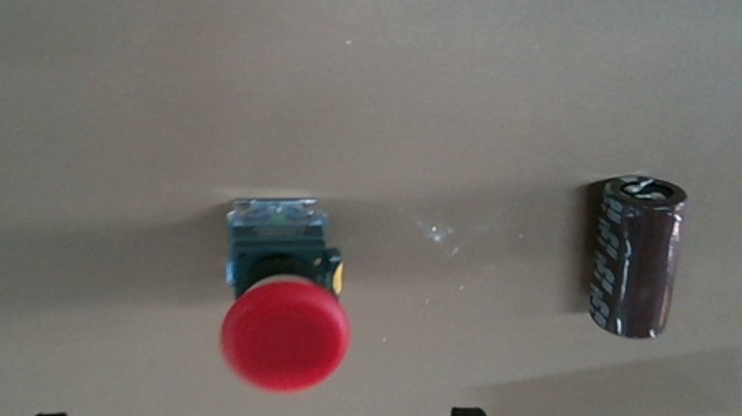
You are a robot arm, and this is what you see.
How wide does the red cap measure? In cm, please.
3.7 centimetres
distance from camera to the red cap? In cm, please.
18.8 centimetres
